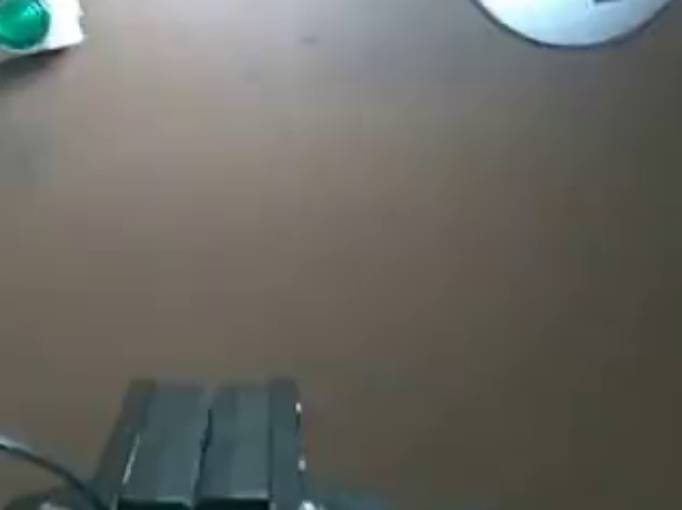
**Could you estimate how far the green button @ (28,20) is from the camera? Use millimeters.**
300 mm

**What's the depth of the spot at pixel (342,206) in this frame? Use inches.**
17.3 in

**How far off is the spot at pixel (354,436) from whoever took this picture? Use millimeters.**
483 mm

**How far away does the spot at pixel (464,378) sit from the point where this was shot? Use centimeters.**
48.7 cm

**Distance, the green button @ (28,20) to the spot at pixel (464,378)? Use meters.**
0.308 m

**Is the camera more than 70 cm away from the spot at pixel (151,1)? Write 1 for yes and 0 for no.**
0

